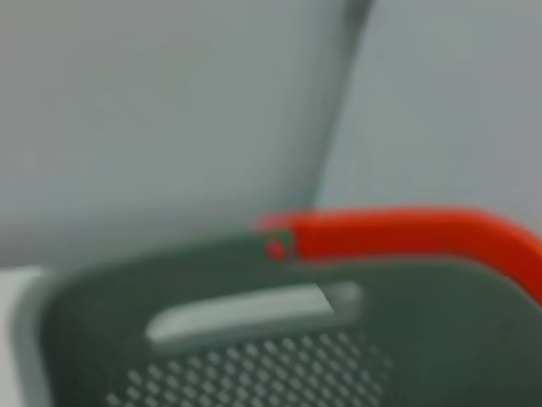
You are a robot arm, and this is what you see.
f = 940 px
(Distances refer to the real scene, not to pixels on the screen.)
d(the spot at column 494, row 302, the spot at column 507, row 5) - 6.3 inches.
the spot at column 345, row 347 range from camera - 18.9 inches.
straight-line distance the spot at column 528, row 86 to the spot at column 351, row 393 - 7.3 inches.
farther item, the spot at column 351, row 393 vs the spot at column 168, row 58 - The spot at column 168, row 58.
estimated depth of the spot at column 494, row 302 - 18.0 inches.
camera range to the spot at column 507, row 5 - 19.7 inches.
